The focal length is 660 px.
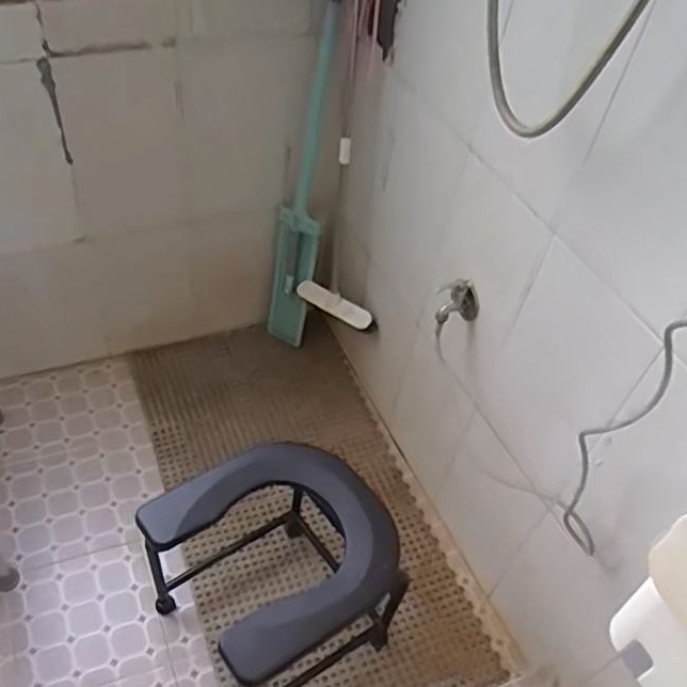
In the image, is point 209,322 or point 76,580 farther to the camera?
point 209,322

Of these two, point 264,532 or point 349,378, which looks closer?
point 264,532

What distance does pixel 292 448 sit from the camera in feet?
3.907

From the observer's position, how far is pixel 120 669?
1223mm

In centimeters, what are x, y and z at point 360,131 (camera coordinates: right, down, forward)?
(2.8, -44.1, 152.2)

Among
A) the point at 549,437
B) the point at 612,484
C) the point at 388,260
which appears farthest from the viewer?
the point at 388,260

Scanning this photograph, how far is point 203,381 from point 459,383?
0.758m

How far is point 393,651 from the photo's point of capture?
131.8cm

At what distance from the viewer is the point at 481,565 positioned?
1.446 m

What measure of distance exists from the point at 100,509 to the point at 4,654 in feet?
1.265

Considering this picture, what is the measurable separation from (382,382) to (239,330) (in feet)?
1.613

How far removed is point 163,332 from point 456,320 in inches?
37.99

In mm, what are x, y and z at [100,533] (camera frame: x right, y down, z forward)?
(-567, 444, 1442)

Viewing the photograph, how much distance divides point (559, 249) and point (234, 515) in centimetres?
90.2

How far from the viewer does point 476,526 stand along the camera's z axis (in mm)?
1441

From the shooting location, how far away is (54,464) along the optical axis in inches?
62.01

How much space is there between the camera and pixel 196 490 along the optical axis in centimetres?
108.8

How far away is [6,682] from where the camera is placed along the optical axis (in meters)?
1.173

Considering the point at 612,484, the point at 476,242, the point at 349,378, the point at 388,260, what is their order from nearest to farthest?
the point at 612,484 < the point at 476,242 < the point at 388,260 < the point at 349,378

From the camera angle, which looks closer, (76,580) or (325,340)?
(76,580)

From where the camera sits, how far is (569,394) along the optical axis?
1.125m

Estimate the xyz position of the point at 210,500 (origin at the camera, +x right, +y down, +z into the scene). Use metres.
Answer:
(-0.229, 0.272, 1.084)

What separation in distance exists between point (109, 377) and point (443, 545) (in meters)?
1.010
